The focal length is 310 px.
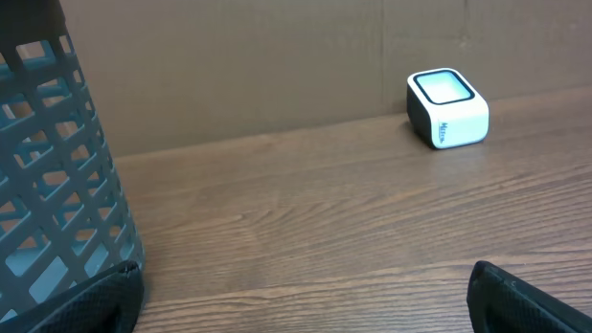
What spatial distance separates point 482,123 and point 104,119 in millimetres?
696

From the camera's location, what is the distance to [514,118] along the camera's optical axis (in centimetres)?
52.4

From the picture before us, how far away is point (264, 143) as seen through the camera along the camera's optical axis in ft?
1.949

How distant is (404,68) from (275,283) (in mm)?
467

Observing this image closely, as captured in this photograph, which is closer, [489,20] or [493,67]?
[489,20]

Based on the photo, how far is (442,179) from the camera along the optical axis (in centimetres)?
40.8

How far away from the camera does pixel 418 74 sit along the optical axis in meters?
0.514

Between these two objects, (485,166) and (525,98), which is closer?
(485,166)

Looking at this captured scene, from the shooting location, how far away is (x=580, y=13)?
21.11 inches

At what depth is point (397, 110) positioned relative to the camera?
0.624m

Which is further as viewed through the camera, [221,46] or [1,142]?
[221,46]

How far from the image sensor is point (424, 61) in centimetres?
57.7

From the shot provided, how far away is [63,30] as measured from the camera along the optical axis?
0.758 feet

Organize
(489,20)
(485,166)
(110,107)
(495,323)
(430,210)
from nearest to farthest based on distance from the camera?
(495,323) < (430,210) < (485,166) < (489,20) < (110,107)

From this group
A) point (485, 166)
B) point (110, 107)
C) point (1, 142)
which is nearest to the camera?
point (1, 142)

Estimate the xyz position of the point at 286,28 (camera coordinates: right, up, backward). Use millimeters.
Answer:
(-16, 245, -550)

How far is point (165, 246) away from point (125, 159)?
0.335 meters

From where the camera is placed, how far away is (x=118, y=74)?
1.949ft

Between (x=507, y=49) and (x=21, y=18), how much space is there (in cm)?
68.4

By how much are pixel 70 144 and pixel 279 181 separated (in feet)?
0.902

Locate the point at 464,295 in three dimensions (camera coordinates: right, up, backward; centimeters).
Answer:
(4.9, -3.7, -8.8)

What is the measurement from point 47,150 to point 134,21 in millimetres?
417

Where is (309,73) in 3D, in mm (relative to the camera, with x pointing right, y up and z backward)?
(26, 177, -589)
